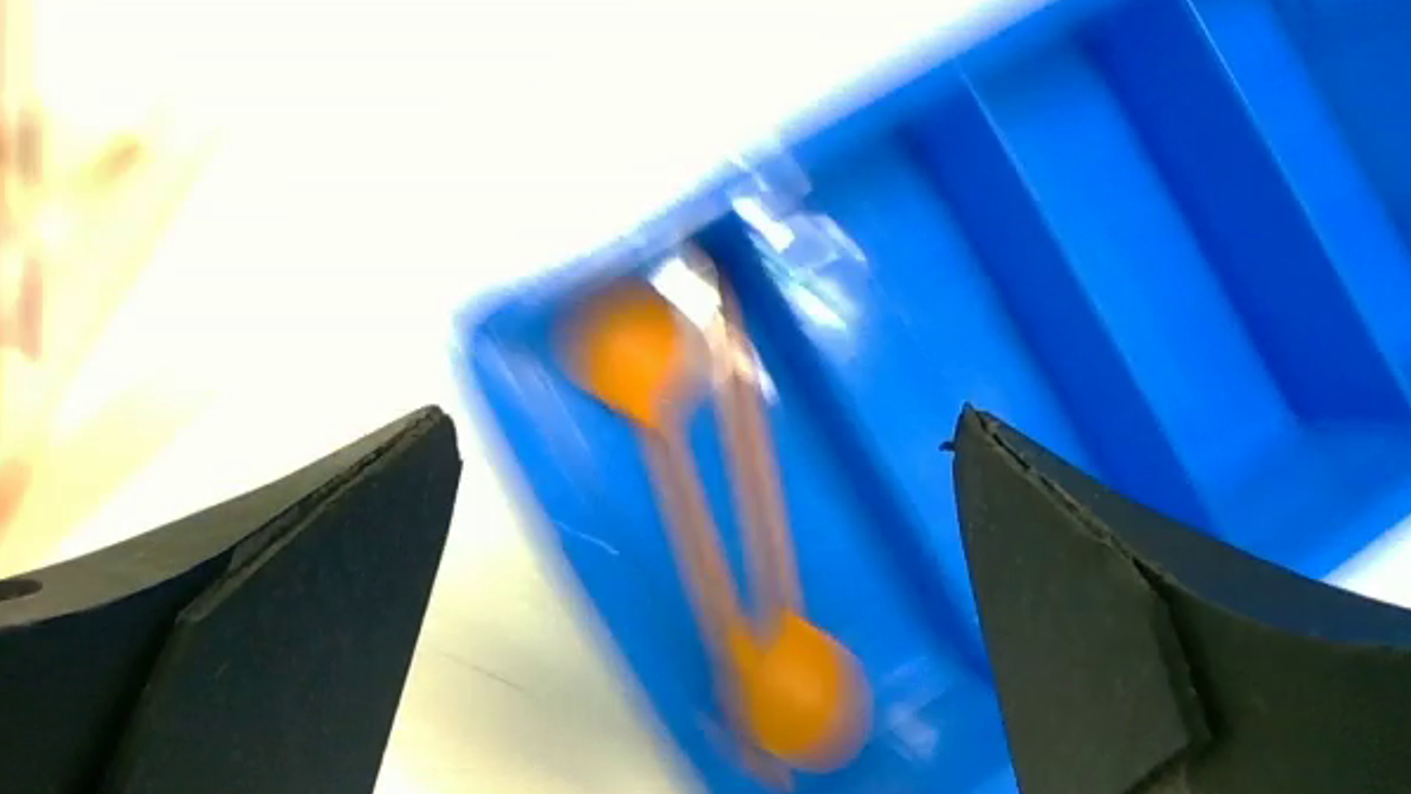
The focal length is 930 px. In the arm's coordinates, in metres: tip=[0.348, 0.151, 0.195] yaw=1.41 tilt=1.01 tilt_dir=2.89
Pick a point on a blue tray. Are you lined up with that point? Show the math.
Blue tray: pixel (1171, 218)
Going straight down, the gripper lands at: (653, 435)
Offset right in the image ≈ 0.194 m
Offset up in the image ≈ 0.083 m
Image right, in the arm's axes = (cos(yaw), sin(yaw)) = (cos(1.41), sin(1.41)) = (0.160, 0.987)
Image up, in the arm's axes = (-sin(yaw), cos(yaw)) = (-0.987, 0.160)
Move = offset right × image right + offset up × image up = 0.194 × (0.160, 0.987) + 0.083 × (-0.987, 0.160) = (-0.051, 0.205) m
Target = tip + move = (0.348, 0.151) + (-0.051, 0.205) = (0.297, 0.356) m
Length of the move = √((-0.051)² + 0.205²) = 0.211 m
Lined up (within 0.02 m)? 0.211 ≥ 0.02, so no
